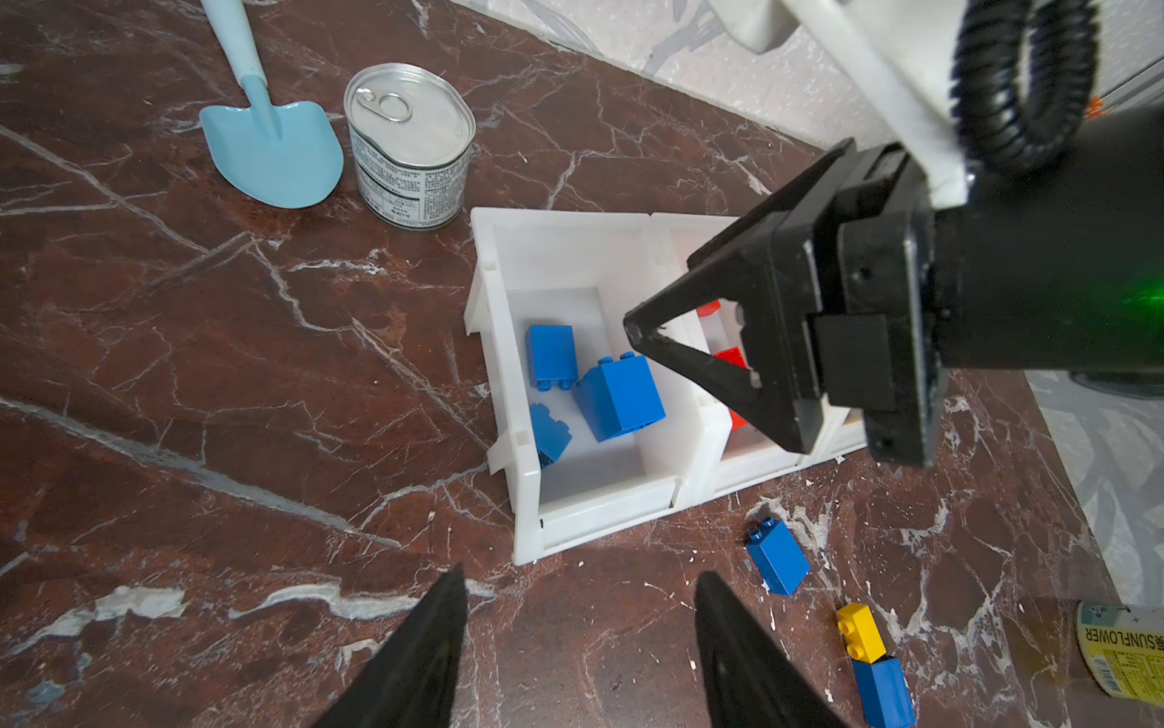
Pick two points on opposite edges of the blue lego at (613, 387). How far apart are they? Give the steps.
True size ≈ 4.3 cm
Edge pixels: (603, 358), (629, 432)
Size in the image = sqrt((629 - 603)^2 + (432 - 358)^2) = 78 px
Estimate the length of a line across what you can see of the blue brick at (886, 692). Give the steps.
True size ≈ 3.6 cm
Edge pixels: (861, 698), (907, 687)
Size in the image = sqrt((907 - 861)^2 + (698 - 687)^2) = 47 px
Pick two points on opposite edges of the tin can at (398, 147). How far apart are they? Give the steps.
True size ≈ 7.5 cm
Edge pixels: (353, 156), (474, 134)
Size in the image = sqrt((474 - 353)^2 + (156 - 134)^2) = 123 px
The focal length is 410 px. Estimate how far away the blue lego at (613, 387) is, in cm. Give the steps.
Depth = focal length * true size / size in the image = 410 * 4.3 / 78 = 22.6 cm
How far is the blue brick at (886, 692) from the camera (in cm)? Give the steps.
Depth = focal length * true size / size in the image = 410 * 3.6 / 47 = 31.4 cm
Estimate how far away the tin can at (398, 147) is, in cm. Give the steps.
Depth = focal length * true size / size in the image = 410 * 7.5 / 123 = 25.0 cm
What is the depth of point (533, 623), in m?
0.243
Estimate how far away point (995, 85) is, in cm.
7.9
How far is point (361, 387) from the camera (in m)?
0.251
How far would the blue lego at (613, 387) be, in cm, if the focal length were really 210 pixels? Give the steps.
Depth = focal length * true size / size in the image = 210 * 4.3 / 78 = 11.6 cm
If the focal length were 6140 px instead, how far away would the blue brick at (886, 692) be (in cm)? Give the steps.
Depth = focal length * true size / size in the image = 6140 * 3.6 / 47 = 470.3 cm
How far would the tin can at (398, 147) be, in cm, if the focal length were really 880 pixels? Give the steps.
Depth = focal length * true size / size in the image = 880 * 7.5 / 123 = 53.7 cm
